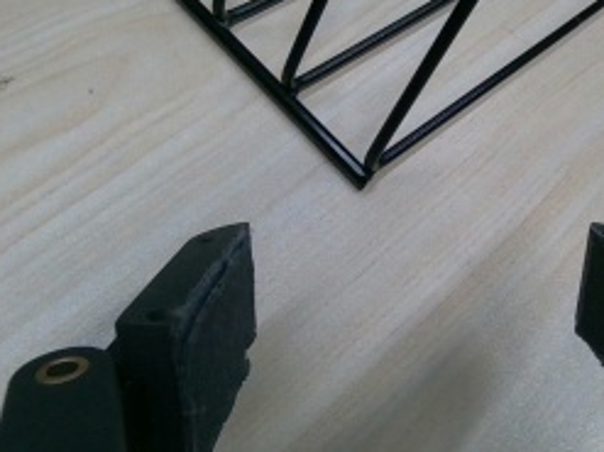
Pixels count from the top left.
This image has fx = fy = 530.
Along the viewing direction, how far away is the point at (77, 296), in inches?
5.0 inches.
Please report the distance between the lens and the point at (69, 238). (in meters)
0.132 meters.
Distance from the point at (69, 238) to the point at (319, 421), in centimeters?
7.2 centimeters.
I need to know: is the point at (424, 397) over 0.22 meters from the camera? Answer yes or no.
No.
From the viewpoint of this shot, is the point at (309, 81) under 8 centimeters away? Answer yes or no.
No.
